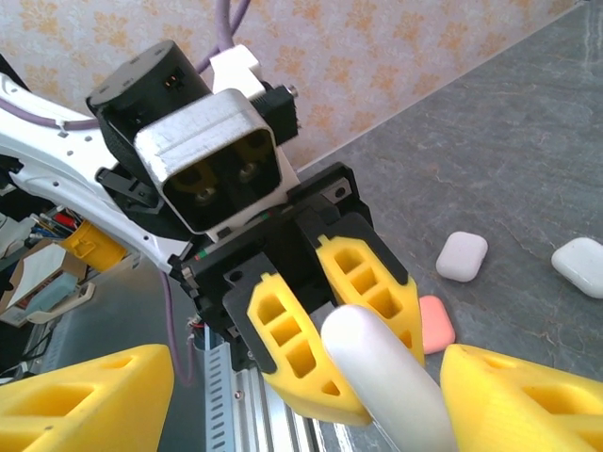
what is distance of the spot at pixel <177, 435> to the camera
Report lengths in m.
0.467 m.

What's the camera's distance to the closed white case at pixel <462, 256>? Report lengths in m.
0.405 m.

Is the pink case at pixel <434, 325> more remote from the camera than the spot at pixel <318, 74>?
No.

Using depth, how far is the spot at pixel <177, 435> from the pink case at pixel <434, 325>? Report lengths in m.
0.352 m.

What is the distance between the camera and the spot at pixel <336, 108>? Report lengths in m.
0.725 m.

